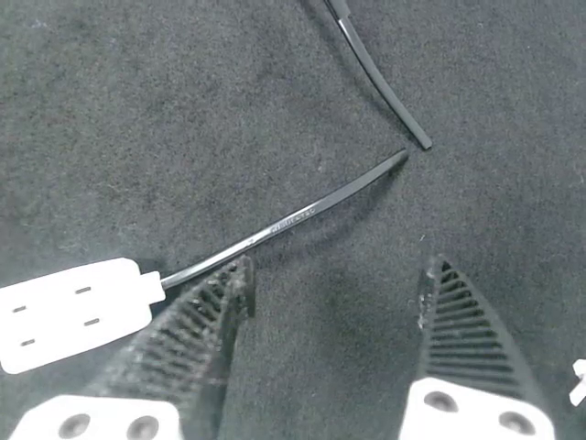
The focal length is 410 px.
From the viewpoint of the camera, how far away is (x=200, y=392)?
86 mm

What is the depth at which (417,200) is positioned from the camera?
191 millimetres

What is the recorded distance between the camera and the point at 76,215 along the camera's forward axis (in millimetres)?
173

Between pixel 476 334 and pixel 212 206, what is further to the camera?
pixel 212 206

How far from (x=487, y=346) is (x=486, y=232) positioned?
11.1 centimetres

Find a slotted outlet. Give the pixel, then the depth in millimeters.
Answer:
(74, 313), 146 millimeters

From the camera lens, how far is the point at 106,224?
17.3cm

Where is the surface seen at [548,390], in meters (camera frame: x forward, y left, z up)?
(0.183, -0.115, -0.078)

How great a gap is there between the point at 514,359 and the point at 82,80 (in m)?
0.190

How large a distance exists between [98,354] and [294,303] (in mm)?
80

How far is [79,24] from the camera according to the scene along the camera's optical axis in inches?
7.38

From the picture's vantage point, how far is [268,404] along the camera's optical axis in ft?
0.552

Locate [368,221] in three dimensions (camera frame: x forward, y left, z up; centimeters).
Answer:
(18.6, -3.6, -0.3)

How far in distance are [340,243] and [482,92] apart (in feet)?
0.343

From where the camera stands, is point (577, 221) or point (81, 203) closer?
point (81, 203)

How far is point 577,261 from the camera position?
0.195 metres

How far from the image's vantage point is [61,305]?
14.6 cm

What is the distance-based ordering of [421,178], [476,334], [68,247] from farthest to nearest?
1. [421,178]
2. [68,247]
3. [476,334]
